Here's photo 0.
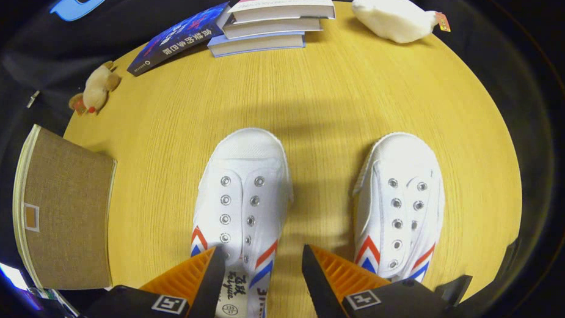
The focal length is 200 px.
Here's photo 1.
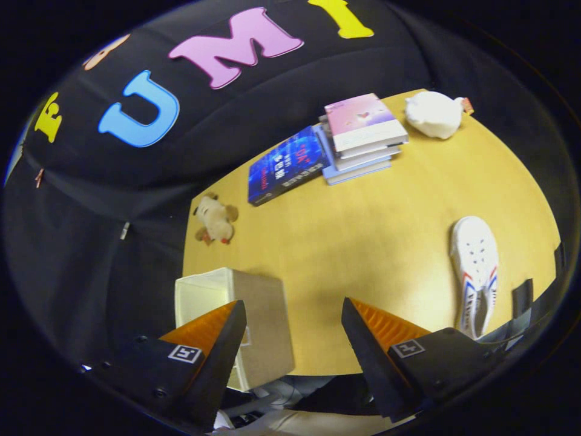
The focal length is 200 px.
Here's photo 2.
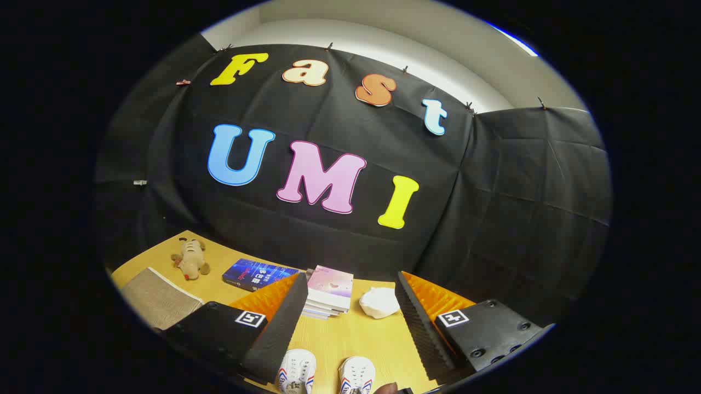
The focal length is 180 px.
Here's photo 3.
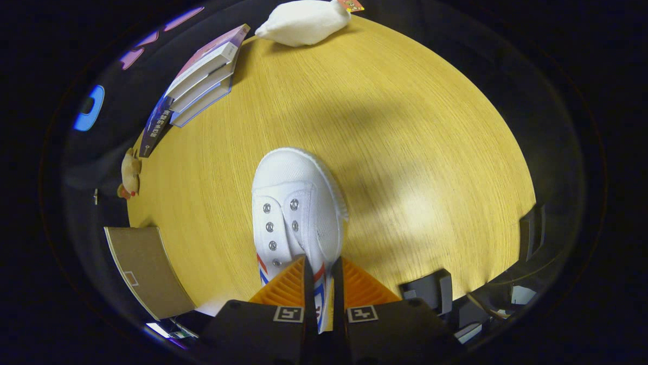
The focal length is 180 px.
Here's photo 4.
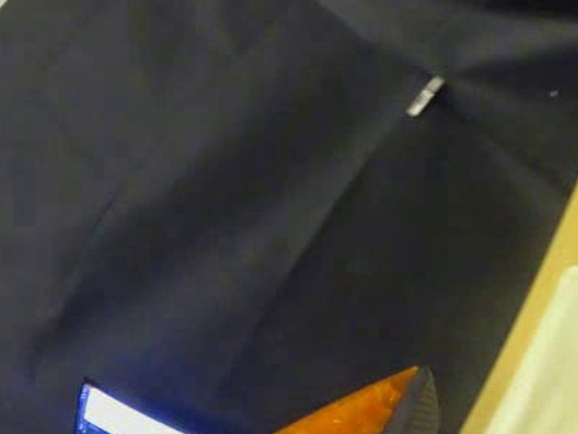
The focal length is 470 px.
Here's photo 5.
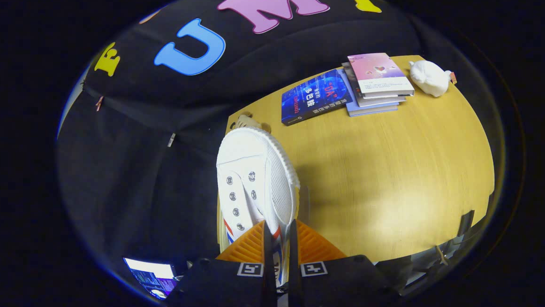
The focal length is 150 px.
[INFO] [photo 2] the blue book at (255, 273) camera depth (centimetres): 53.2
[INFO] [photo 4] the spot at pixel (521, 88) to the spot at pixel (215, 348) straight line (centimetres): 90.9
